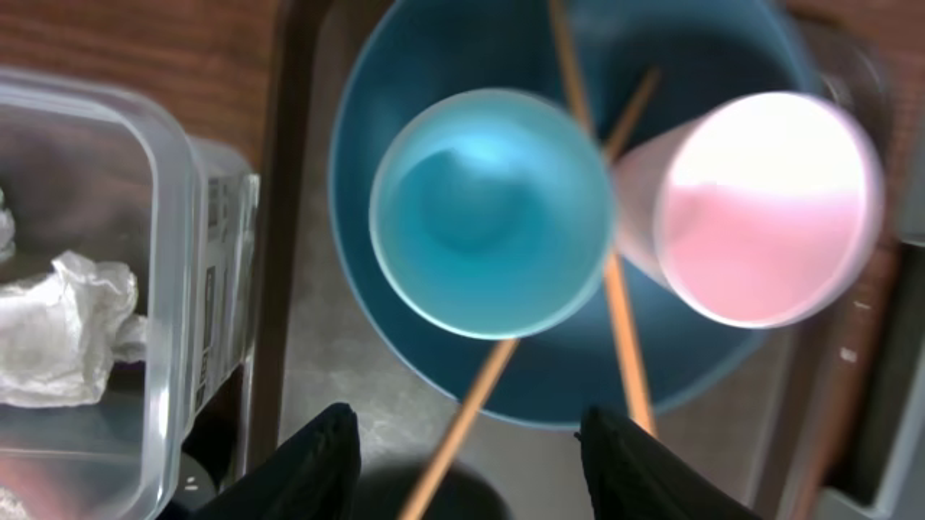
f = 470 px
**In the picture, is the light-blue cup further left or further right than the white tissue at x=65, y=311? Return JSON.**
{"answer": "right"}

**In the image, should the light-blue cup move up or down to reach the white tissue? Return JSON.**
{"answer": "down"}

